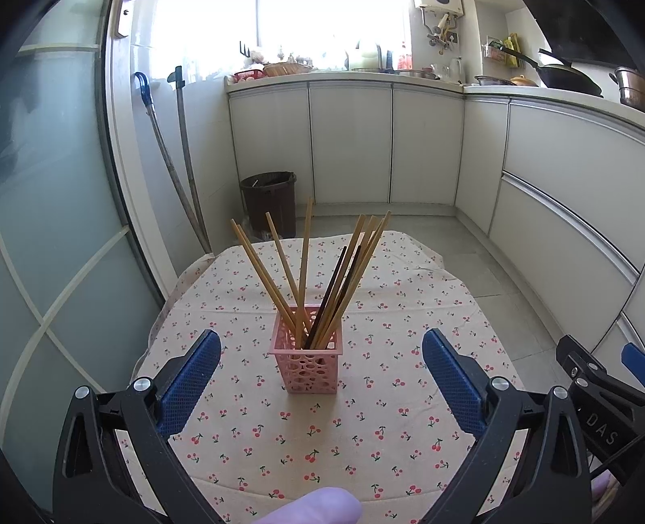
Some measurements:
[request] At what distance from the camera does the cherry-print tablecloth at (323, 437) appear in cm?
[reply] 24.5
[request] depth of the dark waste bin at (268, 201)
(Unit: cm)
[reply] 100.2
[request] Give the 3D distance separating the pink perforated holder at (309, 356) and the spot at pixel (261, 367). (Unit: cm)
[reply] 12.5
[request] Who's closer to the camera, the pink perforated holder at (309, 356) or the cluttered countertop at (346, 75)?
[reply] pink perforated holder
